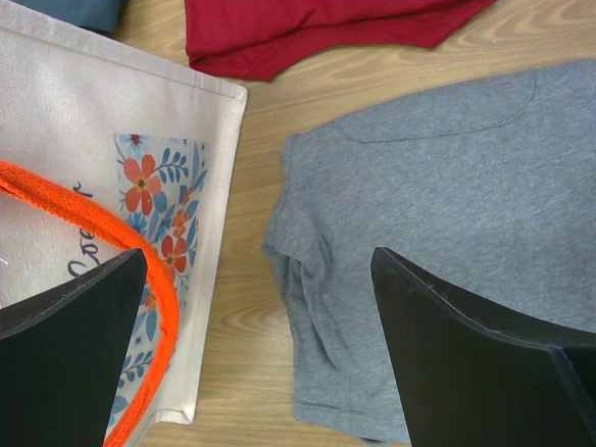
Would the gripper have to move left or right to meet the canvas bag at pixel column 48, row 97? Left
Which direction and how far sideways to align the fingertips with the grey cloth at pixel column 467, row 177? Right by 15.1cm
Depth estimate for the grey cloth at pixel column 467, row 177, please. 29.4cm
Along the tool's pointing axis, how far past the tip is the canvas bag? 9.3cm
